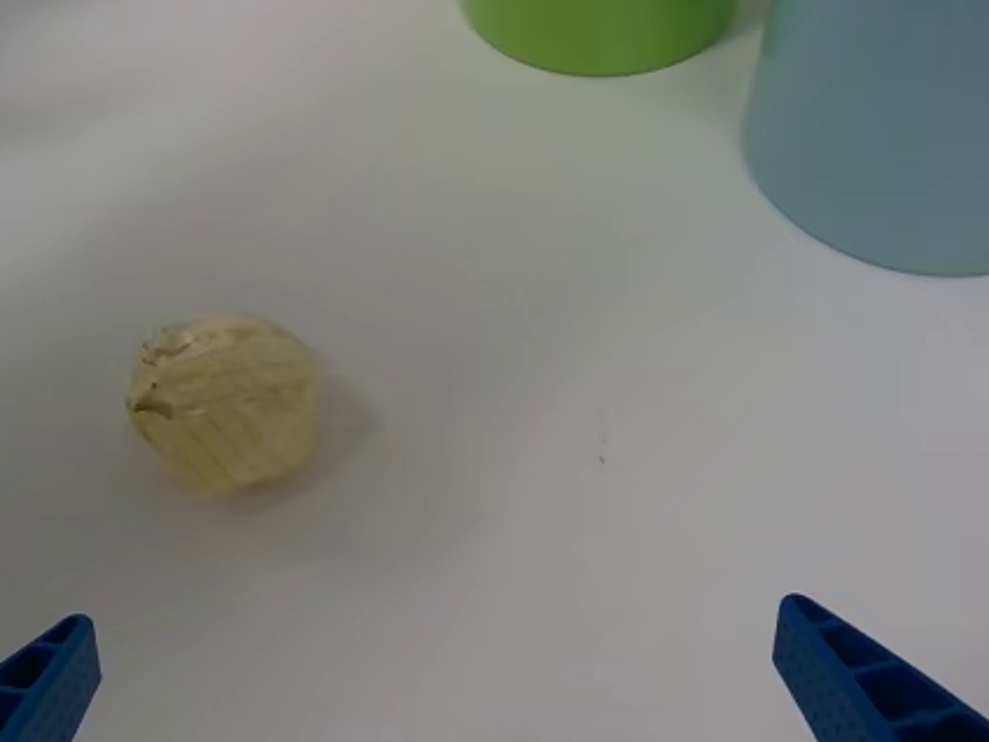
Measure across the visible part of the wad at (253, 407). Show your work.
Physical span ≈ 6.7 cm
Edges: (127, 407), (323, 407)
Apparent span = 323 − 127 = 196 px
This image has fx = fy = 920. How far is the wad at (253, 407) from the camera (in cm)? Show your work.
Distance from the camera = focal length × physical span / apparent span = 920 × 6.7 / 196 = 31.4 cm
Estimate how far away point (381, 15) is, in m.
0.495
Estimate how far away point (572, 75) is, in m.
0.456
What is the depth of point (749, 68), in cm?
45.0
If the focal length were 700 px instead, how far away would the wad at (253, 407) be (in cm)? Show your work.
Distance from the camera = focal length × physical span / apparent span = 700 × 6.7 / 196 = 23.9 cm
